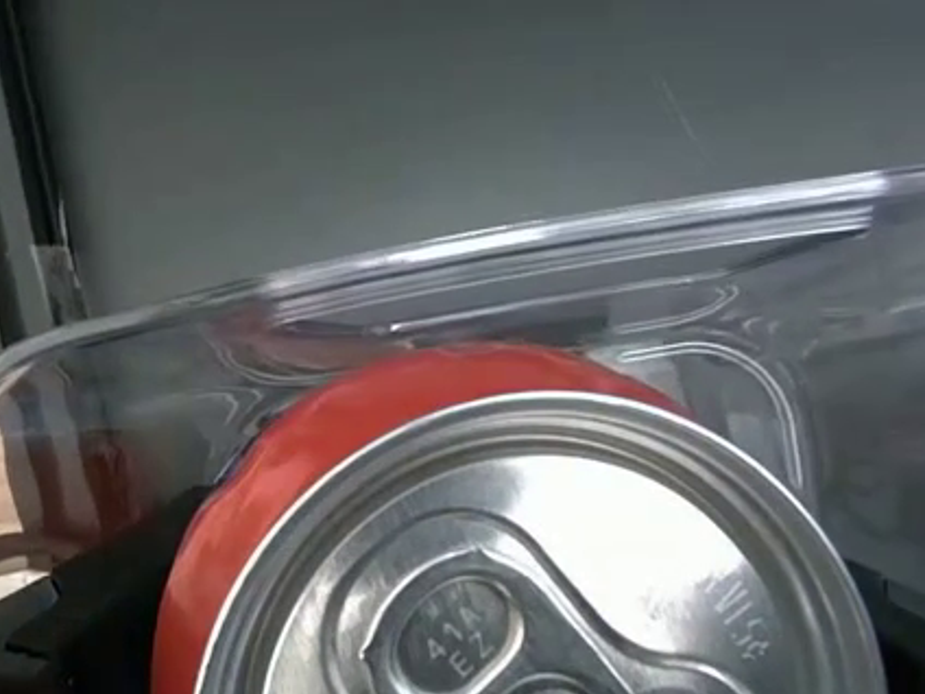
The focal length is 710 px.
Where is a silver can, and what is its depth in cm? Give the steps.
Position in the image: (544, 603)
Endpoints: (234, 589), (854, 589)
Size in pixels = 854 - 234 = 620 px
Physical size ≈ 5.7 cm
Depth = focal length * physical size / size in pixels = 710 * 5.7 / 620 = 6.5 cm
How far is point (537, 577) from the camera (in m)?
0.069
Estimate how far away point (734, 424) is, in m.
0.184
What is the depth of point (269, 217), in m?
0.180
